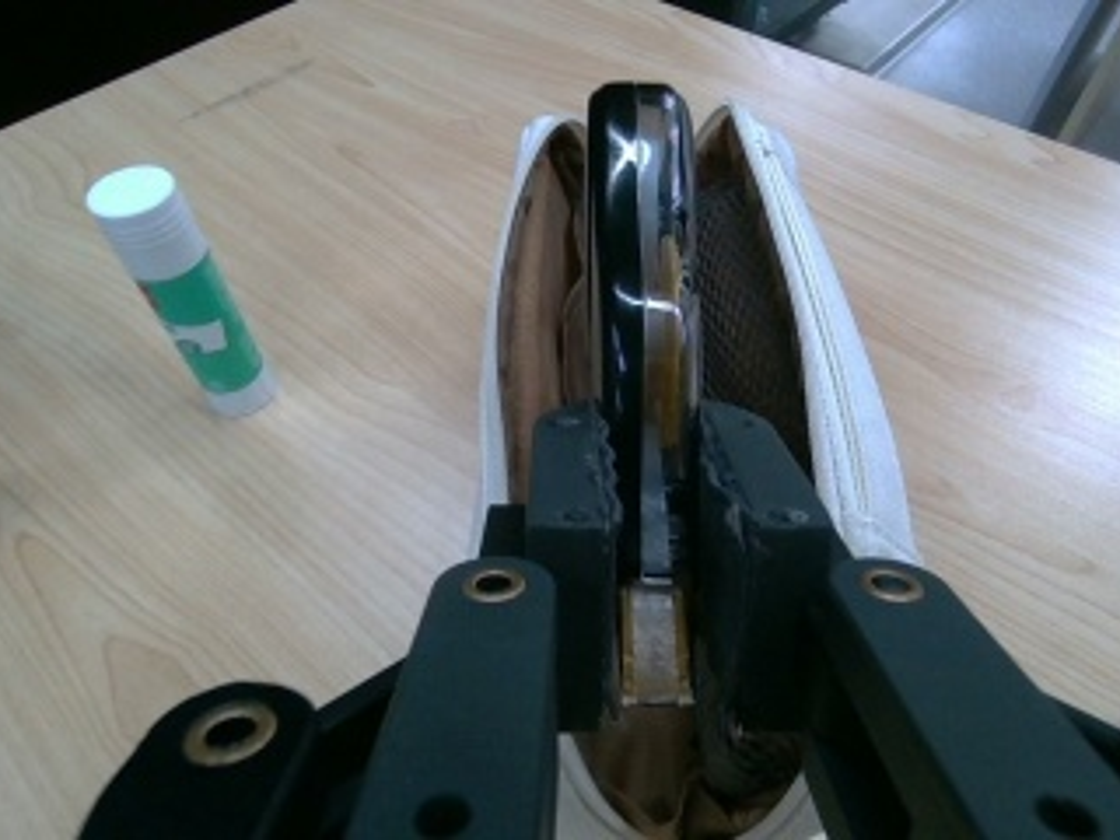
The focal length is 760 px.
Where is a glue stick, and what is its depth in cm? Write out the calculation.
Location: (183, 292)
Endpoints: (116, 168), (260, 408)
Apparent size = sqrt((260 - 116)^2 + (408 - 168)^2) = 280 px
True size: about 9.7 cm
Depth = focal length * true size / apparent size = 760 * 9.7 / 280 = 26.3 cm
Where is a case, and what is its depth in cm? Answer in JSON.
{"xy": [820, 404], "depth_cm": 15.1}
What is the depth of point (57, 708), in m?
0.228
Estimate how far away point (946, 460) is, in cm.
27.9
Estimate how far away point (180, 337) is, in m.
0.259
